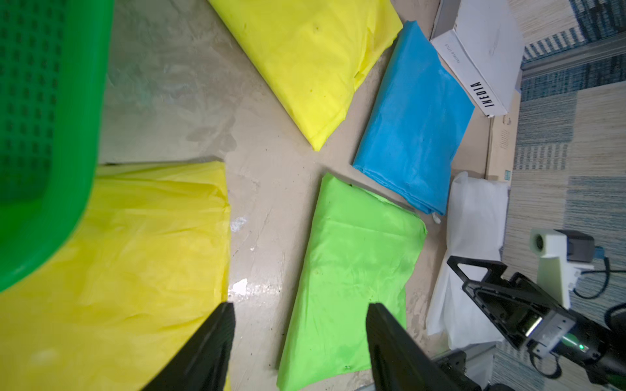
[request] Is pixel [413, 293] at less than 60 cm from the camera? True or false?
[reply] True.
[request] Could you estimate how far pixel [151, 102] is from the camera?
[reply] Approx. 20.0 cm.
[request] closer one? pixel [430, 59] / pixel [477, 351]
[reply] Pixel [430, 59].
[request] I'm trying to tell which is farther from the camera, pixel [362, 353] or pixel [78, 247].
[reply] Pixel [362, 353].
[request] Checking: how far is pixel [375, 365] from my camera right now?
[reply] Approx. 8.7 cm.
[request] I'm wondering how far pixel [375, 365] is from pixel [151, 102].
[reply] Approx. 24.7 cm.
